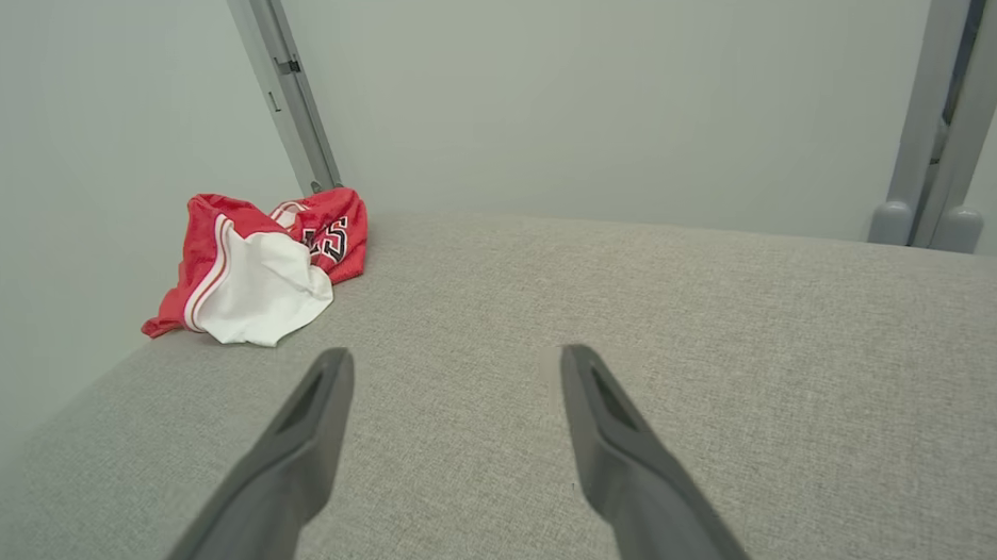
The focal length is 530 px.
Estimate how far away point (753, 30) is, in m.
0.611
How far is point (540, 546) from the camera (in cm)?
23.5
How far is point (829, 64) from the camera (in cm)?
58.8
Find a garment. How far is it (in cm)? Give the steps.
Pixel: (264, 264)
Edges: (179, 267), (362, 267)
Apparent size = 362 - 179 = 183 px
True size ≈ 16.1 cm
Depth = focal length × true size / apparent size = 530 × 16.1 / 183 = 46.6 cm
